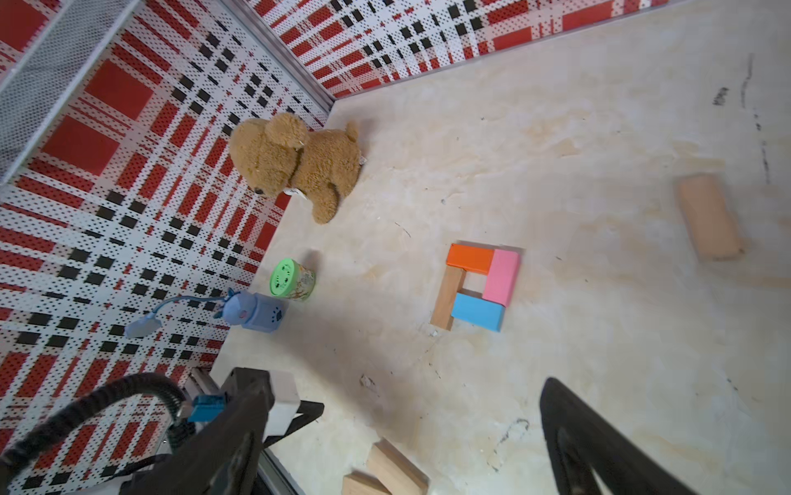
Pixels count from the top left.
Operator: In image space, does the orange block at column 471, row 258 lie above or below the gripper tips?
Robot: In the frame, the orange block at column 471, row 258 is above the gripper tips.
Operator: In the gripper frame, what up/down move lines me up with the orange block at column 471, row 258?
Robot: Move 3.5 inches down.
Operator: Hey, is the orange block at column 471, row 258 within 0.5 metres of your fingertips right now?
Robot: yes
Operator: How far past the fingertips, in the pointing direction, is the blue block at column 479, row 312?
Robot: 7.7 inches more.
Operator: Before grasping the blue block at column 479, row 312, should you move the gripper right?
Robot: yes
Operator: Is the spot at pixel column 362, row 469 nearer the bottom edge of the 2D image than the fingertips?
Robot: Yes.
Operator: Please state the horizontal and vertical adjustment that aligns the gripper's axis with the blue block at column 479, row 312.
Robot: Move 3.7 inches right and 4.9 inches down.
